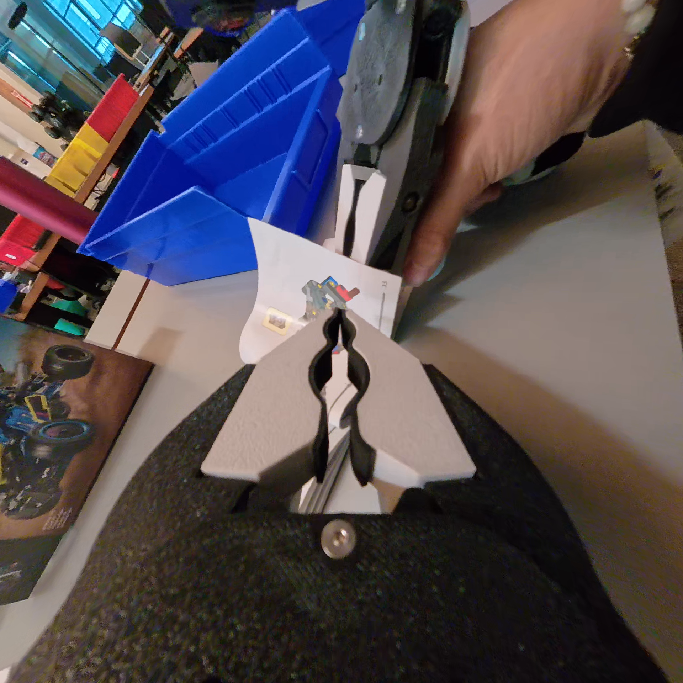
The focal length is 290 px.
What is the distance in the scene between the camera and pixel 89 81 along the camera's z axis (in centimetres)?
471.6

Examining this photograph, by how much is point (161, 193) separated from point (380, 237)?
1.438 ft

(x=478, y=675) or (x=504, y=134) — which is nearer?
(x=478, y=675)

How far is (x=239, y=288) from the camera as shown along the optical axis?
31.3 cm

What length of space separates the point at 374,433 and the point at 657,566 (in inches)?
4.44

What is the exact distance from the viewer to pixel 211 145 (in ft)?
1.312

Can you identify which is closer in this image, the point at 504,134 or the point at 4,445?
the point at 504,134

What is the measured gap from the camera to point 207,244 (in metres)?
0.270

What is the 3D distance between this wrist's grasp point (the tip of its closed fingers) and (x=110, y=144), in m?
1.974

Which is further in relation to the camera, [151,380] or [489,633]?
[151,380]

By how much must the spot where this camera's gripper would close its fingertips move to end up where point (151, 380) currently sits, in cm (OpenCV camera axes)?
(-22.3, 6.1, 18.5)

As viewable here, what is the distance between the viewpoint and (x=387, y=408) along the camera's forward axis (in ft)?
0.264

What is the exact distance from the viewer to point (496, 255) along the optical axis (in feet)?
0.558

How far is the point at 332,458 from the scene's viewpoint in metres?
0.170

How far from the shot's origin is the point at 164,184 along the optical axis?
0.422 metres

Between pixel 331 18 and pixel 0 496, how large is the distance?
650 mm

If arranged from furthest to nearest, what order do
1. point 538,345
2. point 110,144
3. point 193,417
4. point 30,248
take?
point 110,144 → point 30,248 → point 538,345 → point 193,417

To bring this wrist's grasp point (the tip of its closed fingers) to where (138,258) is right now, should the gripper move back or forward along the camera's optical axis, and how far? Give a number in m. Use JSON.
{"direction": "forward", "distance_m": 0.182}

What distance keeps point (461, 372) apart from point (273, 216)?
0.183 meters

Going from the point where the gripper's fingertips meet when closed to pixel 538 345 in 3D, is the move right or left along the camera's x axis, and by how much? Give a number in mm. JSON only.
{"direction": "right", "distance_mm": 96}

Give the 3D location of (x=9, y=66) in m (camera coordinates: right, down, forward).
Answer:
(-5.073, -4.194, 4.373)

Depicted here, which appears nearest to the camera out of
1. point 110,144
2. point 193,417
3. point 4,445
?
point 193,417

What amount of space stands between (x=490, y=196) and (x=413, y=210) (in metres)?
0.066

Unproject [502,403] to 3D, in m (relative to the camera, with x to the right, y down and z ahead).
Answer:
(0.078, 0.030, 0.139)

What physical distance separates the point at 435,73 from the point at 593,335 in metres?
0.127

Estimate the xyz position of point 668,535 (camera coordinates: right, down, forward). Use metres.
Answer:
(0.111, 0.066, 0.097)

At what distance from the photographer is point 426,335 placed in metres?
0.174
